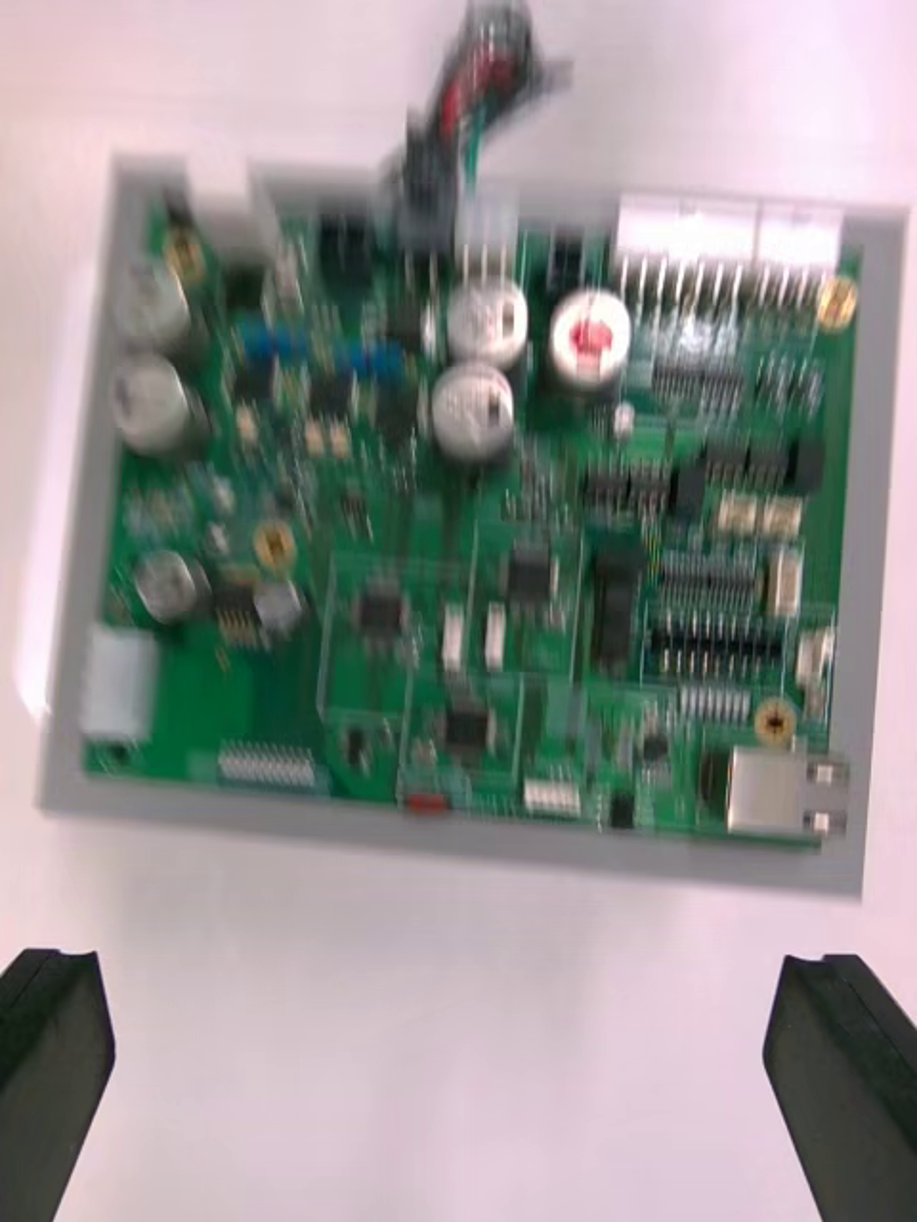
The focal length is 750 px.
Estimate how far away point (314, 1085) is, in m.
0.307
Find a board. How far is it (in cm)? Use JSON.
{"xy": [660, 592], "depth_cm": 17.1}
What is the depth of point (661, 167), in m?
0.333
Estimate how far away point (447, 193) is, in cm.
17.0
